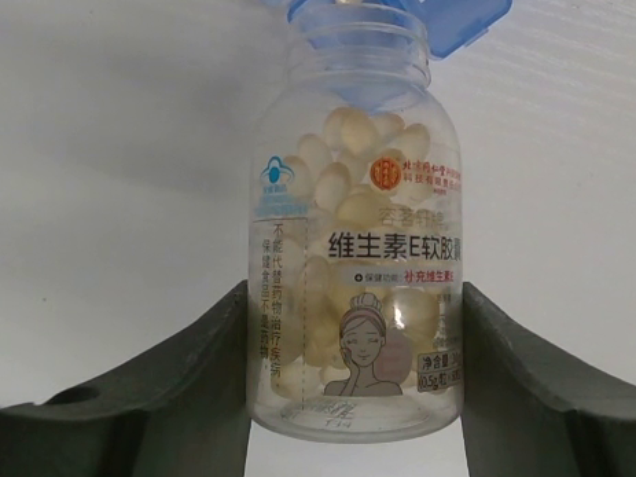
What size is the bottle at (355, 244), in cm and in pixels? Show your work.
Actual span ≈ 9.2 cm
Endpoints: (355, 4), (355, 441)
Span in pixels = 441 − 4 = 437 px
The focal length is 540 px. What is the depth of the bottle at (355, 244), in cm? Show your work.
Distance from the camera = focal length × actual span ÷ span in pixels = 540 × 9.2 ÷ 437 = 11.4 cm
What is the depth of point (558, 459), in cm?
6.5
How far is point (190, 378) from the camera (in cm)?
8.2
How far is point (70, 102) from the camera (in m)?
0.197
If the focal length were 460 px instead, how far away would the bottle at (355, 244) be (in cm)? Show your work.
Distance from the camera = focal length × actual span ÷ span in pixels = 460 × 9.2 ÷ 437 = 9.7 cm
